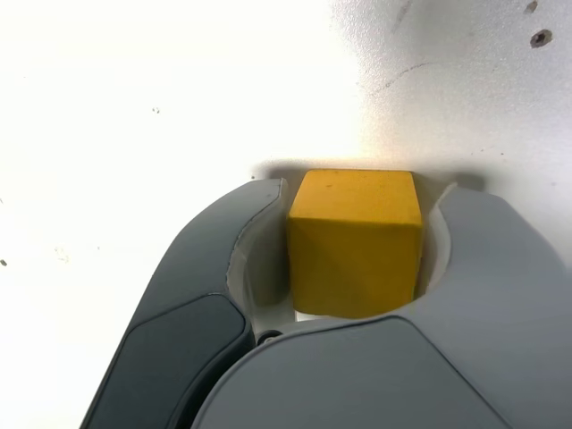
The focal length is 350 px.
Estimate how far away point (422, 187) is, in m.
0.13
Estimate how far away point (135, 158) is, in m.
0.16
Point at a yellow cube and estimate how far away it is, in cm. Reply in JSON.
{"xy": [354, 219], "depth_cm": 10.4}
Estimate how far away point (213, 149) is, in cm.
14.7
